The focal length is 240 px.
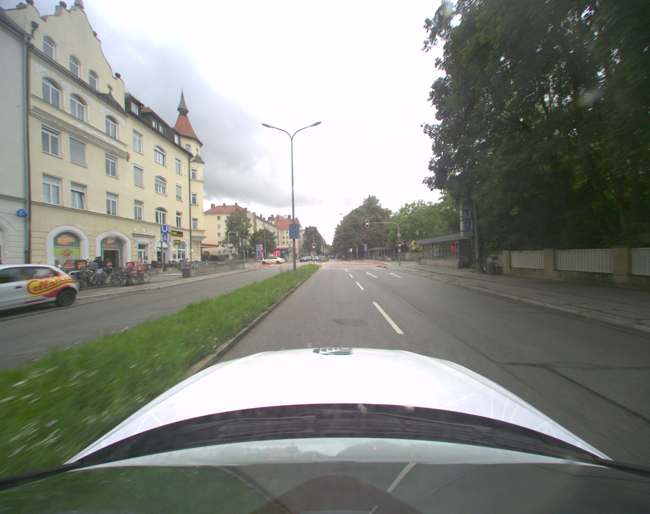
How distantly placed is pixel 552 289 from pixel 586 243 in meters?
3.03

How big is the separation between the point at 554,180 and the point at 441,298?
8.64m

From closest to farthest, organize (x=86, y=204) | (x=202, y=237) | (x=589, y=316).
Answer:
(x=589, y=316), (x=86, y=204), (x=202, y=237)

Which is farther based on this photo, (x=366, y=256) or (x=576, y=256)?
(x=366, y=256)

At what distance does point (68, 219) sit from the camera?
1822 centimetres

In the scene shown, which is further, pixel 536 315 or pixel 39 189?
pixel 39 189

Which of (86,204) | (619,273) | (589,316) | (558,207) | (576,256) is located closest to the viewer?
(589,316)

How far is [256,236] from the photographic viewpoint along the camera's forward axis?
247 feet

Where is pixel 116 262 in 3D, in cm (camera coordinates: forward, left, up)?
(2277, 1990, -62)

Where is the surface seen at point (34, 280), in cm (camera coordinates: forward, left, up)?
(803, 974, -81)

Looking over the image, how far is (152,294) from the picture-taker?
11655 millimetres

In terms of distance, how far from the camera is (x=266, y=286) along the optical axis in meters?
8.62

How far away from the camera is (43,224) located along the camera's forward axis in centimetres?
1660

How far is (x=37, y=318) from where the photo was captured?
717 centimetres

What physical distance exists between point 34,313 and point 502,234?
21.3m

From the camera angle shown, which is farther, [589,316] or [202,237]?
[202,237]

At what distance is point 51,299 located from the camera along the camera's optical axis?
8.45 metres

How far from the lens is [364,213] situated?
241 ft

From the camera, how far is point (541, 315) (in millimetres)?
6132

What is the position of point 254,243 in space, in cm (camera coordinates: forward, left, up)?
(7680, 2373, 383)

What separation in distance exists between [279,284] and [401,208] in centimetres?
4629

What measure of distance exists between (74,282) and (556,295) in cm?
1735

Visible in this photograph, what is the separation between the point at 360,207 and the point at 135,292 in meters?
70.7
